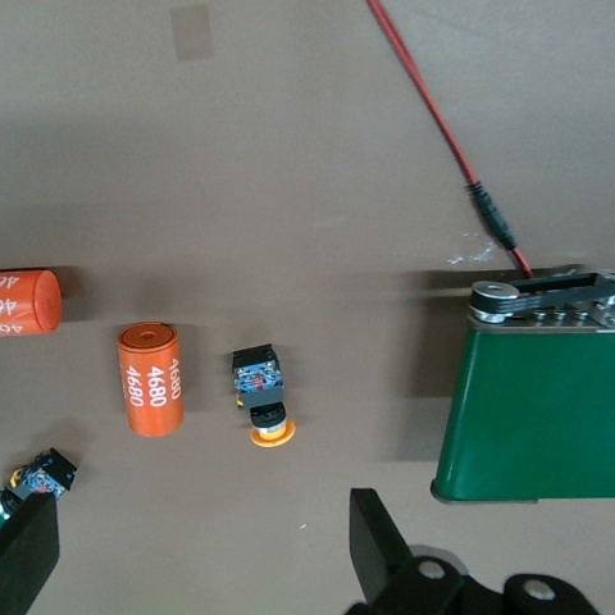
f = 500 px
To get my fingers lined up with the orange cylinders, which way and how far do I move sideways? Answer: 5.5 cm left
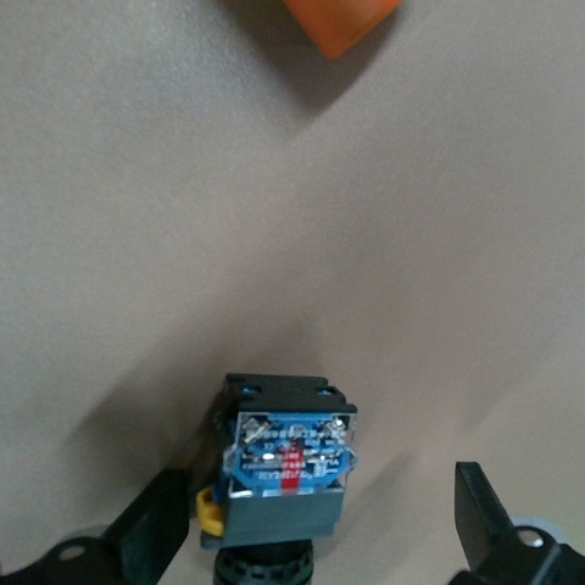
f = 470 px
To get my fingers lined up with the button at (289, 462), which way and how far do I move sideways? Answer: 0.6 cm left
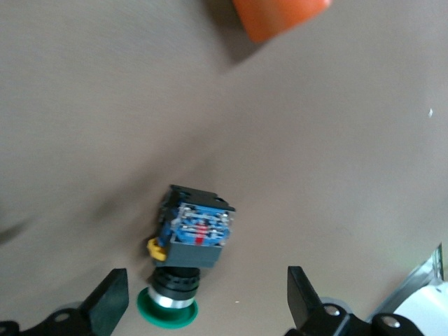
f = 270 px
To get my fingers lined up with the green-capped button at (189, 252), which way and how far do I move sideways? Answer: 1.0 cm left
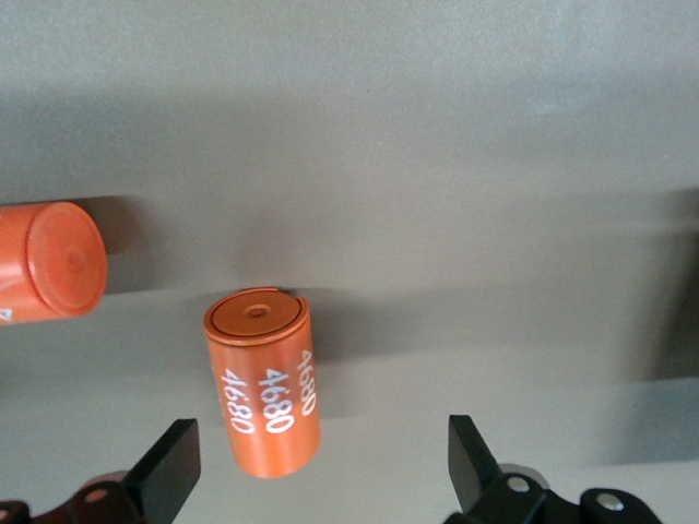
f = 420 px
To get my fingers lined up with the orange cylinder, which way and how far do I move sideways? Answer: 2.7 cm left
